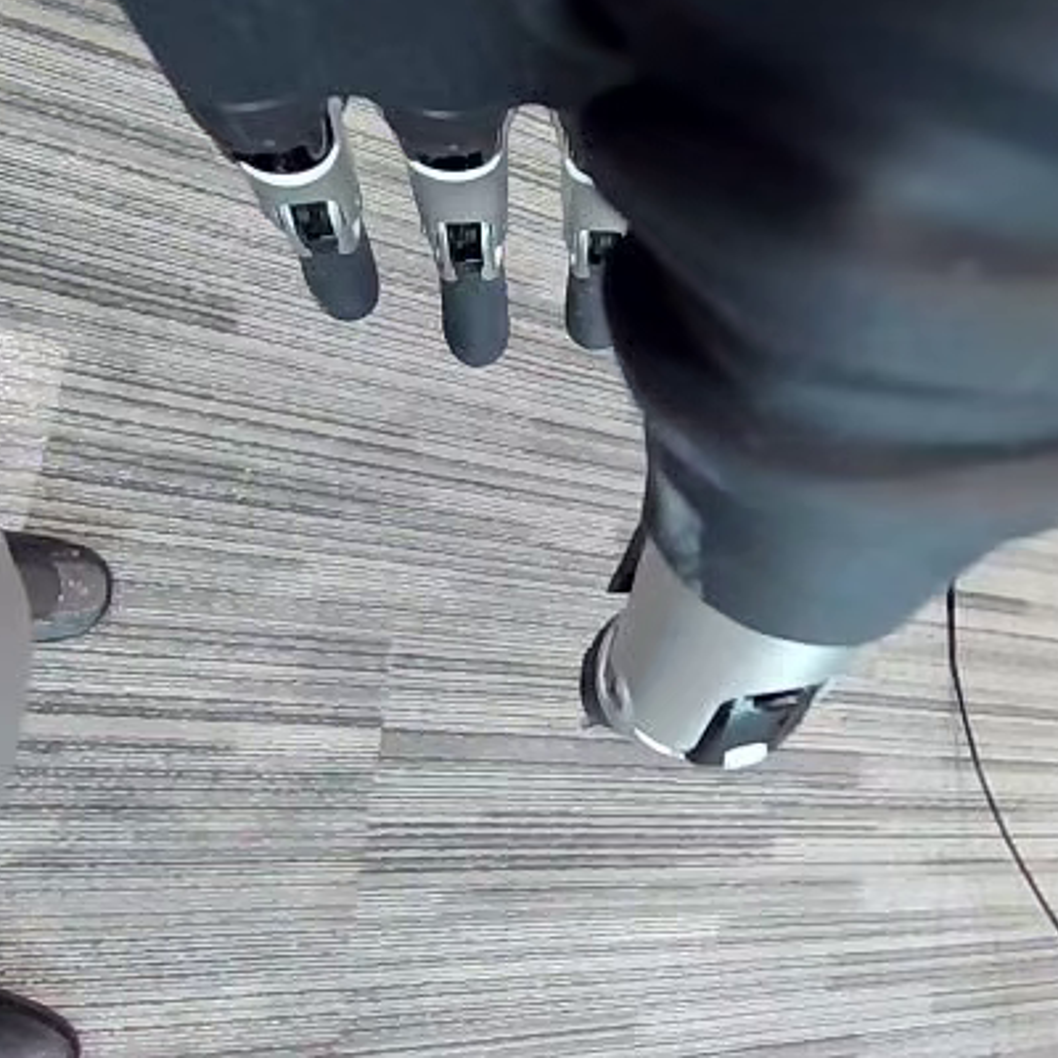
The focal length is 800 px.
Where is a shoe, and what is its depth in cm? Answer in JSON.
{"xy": [64, 575], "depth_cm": 47.6}
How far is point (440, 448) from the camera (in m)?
0.594
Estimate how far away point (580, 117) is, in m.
0.071
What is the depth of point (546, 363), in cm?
63.2
